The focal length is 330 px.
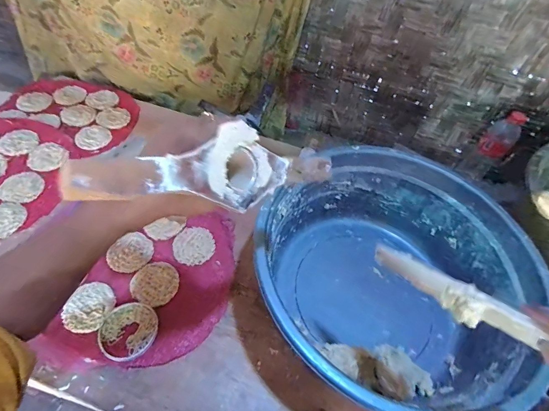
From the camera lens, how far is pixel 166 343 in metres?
0.547

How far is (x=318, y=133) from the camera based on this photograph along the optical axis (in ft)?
3.429

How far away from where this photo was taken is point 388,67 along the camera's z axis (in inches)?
33.42

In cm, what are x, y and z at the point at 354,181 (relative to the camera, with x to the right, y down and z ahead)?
(15.6, -5.0, 66.3)

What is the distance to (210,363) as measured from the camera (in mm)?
538

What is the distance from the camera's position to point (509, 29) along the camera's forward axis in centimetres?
71.3

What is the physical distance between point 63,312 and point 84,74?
732 millimetres

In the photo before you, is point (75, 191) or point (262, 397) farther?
point (262, 397)

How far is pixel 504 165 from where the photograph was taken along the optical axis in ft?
3.052

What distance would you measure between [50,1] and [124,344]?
860mm

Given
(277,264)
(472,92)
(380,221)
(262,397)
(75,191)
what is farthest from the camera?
(472,92)

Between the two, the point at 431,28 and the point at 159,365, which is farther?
the point at 431,28

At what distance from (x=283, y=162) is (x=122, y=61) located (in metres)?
0.813

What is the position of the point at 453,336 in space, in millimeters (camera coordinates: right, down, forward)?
(306, 222, 609)

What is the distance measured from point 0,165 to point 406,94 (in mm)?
997

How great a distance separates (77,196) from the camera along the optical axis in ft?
0.645

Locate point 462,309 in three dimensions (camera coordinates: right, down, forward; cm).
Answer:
(16.7, 9.1, 31.5)

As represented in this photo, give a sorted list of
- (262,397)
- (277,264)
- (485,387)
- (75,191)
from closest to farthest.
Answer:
1. (75,191)
2. (485,387)
3. (262,397)
4. (277,264)

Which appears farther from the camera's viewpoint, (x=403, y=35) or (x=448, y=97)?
(x=448, y=97)

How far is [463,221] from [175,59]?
77.0 cm

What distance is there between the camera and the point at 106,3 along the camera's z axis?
78.4 cm

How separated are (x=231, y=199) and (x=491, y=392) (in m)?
0.411

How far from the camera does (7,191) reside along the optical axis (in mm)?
671
